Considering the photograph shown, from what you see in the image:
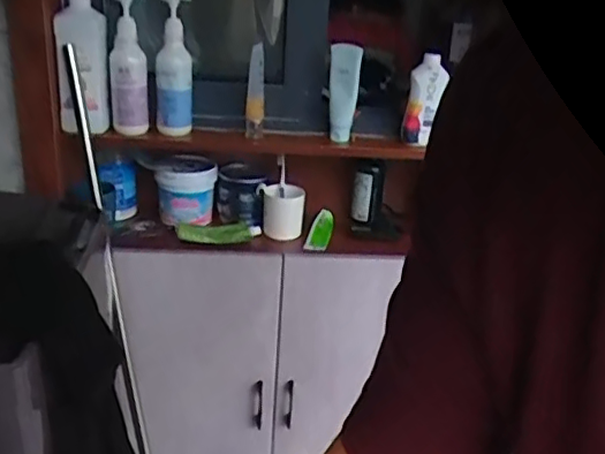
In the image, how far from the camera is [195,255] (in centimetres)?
123.7

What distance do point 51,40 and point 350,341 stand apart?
0.817 meters

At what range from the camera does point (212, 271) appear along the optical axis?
1248 mm

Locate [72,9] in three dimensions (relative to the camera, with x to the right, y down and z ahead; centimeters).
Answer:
(-41.3, -38.9, 116.4)

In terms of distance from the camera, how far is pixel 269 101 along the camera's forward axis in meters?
1.243

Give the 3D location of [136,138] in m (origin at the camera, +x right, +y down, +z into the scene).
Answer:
(-0.304, -0.161, 1.188)

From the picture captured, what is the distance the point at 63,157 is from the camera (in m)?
1.160

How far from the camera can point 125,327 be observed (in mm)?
1214

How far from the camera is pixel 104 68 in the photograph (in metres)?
1.168

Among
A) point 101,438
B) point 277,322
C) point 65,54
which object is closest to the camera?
point 101,438

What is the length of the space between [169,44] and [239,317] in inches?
21.15

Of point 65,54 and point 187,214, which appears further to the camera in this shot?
point 187,214

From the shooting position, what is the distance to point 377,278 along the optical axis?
4.377 ft

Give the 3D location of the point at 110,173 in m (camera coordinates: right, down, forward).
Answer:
(-0.376, -0.105, 1.268)

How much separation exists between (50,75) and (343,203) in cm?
63.8

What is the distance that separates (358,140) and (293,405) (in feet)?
1.898

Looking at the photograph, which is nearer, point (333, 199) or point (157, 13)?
point (157, 13)

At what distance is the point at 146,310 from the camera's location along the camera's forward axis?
48.17 inches

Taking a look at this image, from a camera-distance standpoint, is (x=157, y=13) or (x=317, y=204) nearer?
(x=157, y=13)

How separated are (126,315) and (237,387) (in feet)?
0.973

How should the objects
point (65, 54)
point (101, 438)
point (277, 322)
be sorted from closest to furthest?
point (101, 438) → point (65, 54) → point (277, 322)

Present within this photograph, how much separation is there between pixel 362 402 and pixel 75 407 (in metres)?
0.519

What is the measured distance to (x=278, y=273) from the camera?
1.288 m
